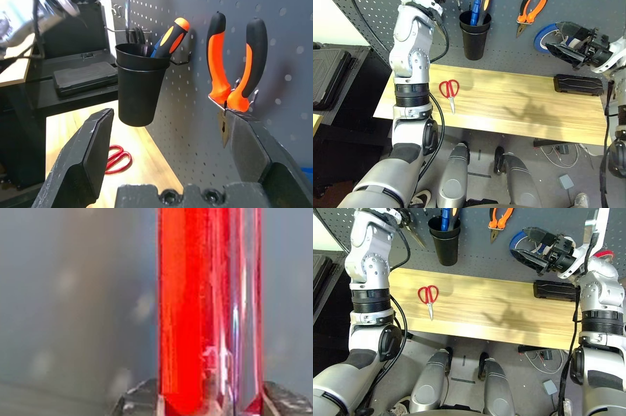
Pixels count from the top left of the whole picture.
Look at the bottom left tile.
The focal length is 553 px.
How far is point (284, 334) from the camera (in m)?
0.185
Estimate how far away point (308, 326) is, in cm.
18.8
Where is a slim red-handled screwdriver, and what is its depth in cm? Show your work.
Position in the image: (208, 286)
Edge pixels: (158, 314), (262, 314)
Size in pixels = 262 - 158 = 104 px
True size ≈ 2.2 cm
Depth = focal length × true size / size in pixels = 553 × 2.2 / 104 = 11.7 cm
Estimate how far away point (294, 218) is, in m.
0.178
